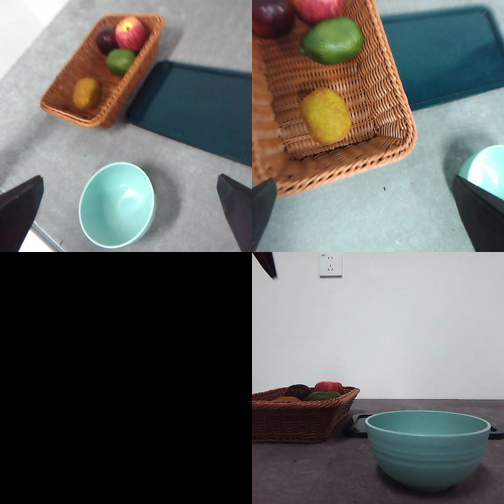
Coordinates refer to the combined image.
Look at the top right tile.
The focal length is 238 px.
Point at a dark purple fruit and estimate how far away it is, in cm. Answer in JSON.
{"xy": [269, 14], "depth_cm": 28.5}
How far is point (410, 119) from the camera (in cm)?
29.8
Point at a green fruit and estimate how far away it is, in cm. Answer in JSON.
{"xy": [334, 40], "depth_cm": 30.1}
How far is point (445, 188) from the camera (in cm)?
36.4
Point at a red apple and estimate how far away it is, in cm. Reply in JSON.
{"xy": [319, 8], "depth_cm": 29.9}
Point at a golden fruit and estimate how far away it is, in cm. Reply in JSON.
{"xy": [326, 116], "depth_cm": 27.9}
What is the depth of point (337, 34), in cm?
30.1
